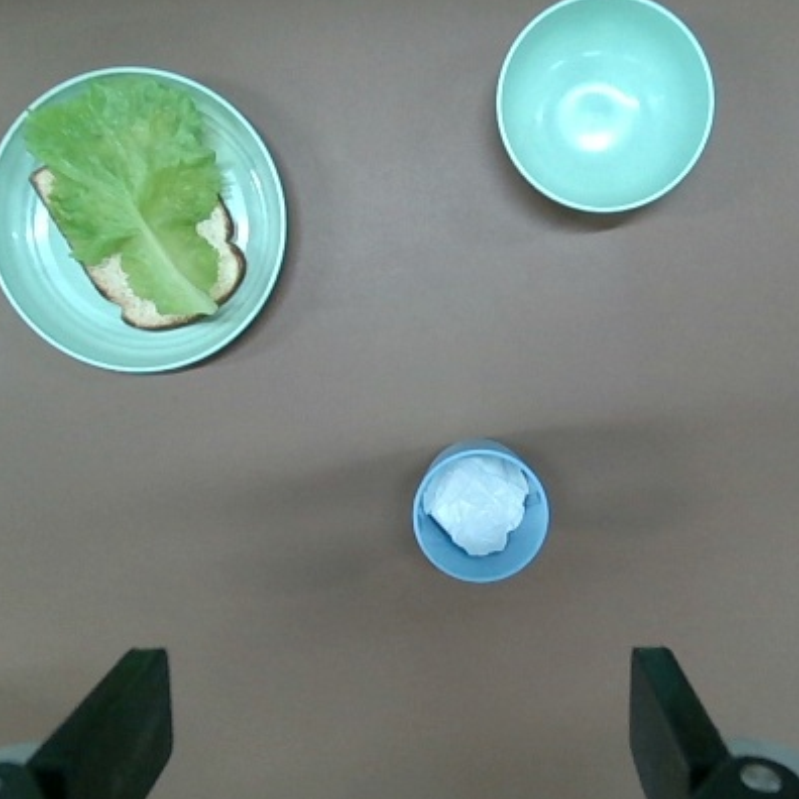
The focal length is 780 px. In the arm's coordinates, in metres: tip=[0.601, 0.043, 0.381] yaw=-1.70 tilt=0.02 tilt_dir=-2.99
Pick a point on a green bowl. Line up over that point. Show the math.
Green bowl: at (604, 97)
Where the gripper would land: (435, 399)
Gap right in the picture ≈ 0.117 m
Gap up in the picture ≈ 0.204 m
Picture right, in the arm's axes = (cos(yaw), sin(yaw)) = (cos(-1.70), sin(-1.70)) = (-0.129, -0.992)
Picture up, in the arm's axes = (-sin(yaw), cos(yaw)) = (0.992, -0.129)
Move = gap right × picture right + gap up × picture up = 0.117 × (-0.129, -0.992) + 0.204 × (0.992, -0.129) = (0.187, -0.142) m
New position = tip + move = (0.601, 0.043) + (0.187, -0.142) = (0.788, -0.099) m
Length of the move = √(0.187² + (-0.142)²) = 0.235 m
Lined up before the move (within 0.02 m)? 0.235 ≥ 0.02, so no
